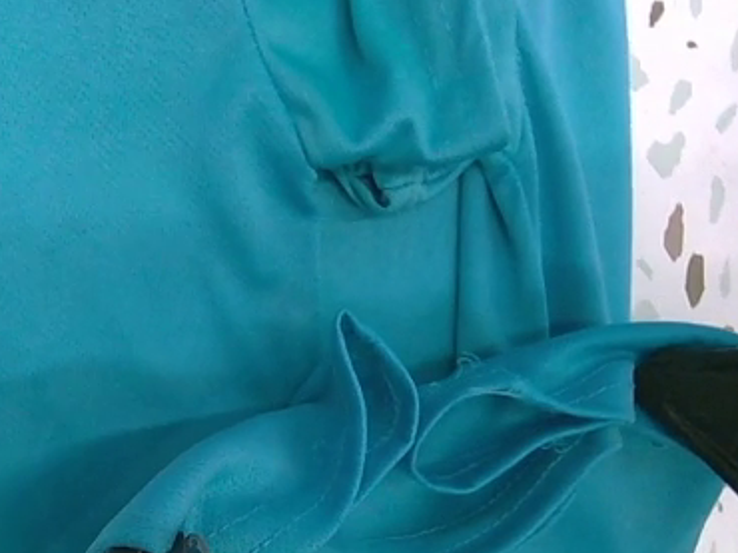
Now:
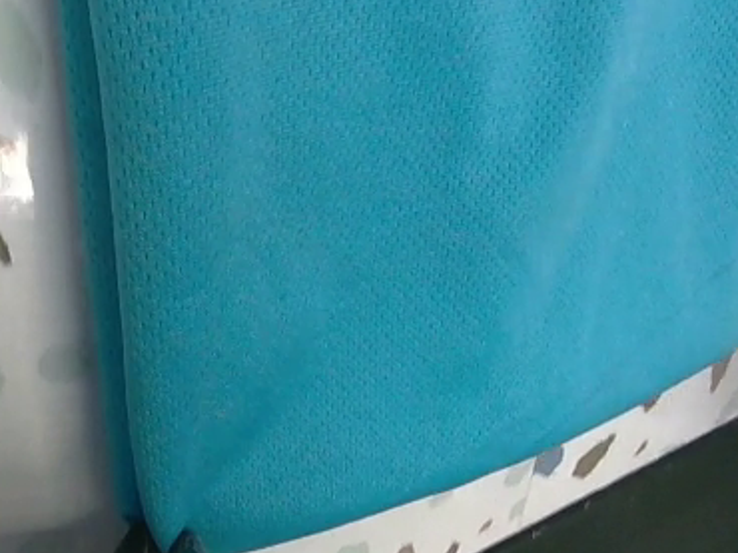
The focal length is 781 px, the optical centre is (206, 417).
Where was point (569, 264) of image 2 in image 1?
out of view
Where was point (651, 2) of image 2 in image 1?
out of view
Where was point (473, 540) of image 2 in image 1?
out of view
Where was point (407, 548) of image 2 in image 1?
out of view
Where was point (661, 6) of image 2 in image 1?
out of view
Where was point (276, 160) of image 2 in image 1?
out of view
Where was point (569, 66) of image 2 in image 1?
out of view
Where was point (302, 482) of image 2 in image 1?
out of view
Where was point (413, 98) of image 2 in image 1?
out of view
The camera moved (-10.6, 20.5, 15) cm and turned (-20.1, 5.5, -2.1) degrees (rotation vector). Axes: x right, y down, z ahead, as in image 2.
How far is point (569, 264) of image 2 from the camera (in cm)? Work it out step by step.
In image 1: out of view, so can't triangulate
Depth: about 16.9 cm
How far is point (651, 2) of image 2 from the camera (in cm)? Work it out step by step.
In image 1: out of view, so can't triangulate
Depth: about 14.8 cm
